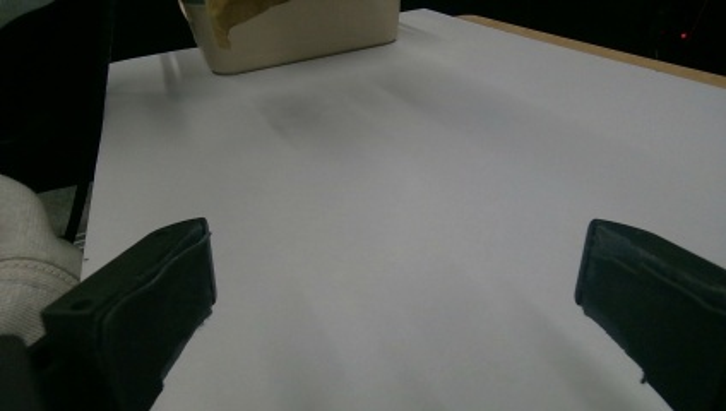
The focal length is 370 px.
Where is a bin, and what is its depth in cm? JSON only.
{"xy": [291, 33], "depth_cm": 42.1}
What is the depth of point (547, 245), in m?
0.191
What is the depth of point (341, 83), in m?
0.383
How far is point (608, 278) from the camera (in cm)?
8.0
